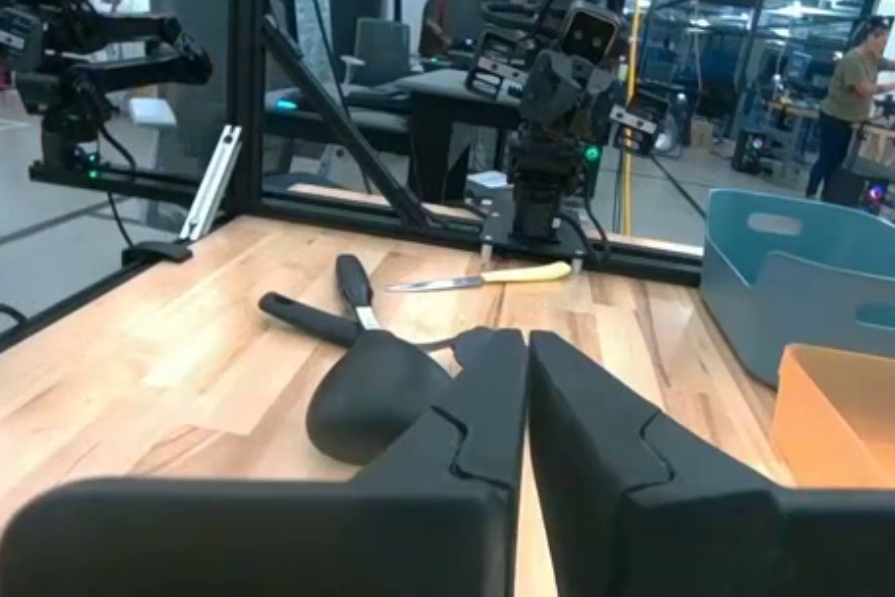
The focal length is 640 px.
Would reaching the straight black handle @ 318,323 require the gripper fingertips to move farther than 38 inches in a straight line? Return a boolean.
False
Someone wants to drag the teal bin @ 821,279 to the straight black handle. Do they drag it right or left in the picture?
Left.
